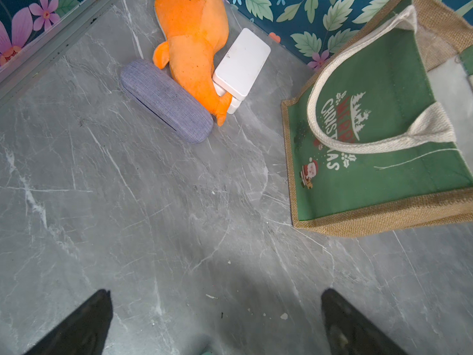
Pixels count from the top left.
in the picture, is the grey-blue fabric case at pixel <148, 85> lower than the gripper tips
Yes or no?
No.
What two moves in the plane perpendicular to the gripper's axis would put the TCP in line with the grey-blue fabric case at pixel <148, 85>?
Move 4.3 inches to the left and 2.3 inches up.
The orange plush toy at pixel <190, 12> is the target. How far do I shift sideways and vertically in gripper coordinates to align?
The sideways and vertical offset from the gripper's axis to the orange plush toy at pixel <190, 12> is 1.8 inches to the left and 6.0 inches up.
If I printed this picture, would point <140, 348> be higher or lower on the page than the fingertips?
In the picture, point <140, 348> appears lower than the fingertips.
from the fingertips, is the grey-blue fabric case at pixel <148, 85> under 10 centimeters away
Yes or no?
No.
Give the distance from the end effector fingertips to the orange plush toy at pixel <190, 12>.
About 14.7 inches straight-line.
